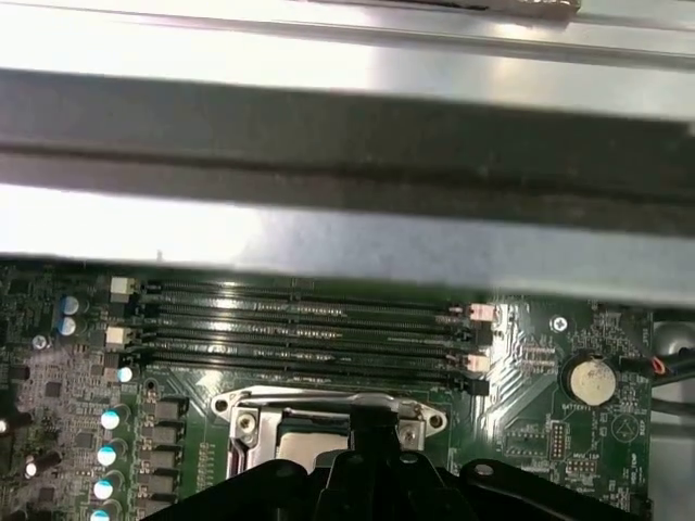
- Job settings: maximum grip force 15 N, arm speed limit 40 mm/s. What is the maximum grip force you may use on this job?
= 15 N
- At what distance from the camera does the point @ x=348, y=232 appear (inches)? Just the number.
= 1.7
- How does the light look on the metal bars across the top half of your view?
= Bright, with overexposed glare
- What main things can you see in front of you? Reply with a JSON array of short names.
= ["green circuit board", "memory slots", "processor socket", "coin cell battery", "capacitors", "metal bars", "black gripper", "cables"]
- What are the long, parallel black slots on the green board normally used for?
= Holding memory (RAM) modules
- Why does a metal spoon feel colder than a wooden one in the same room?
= Metal conducts heat away from the skin faster than wood does.
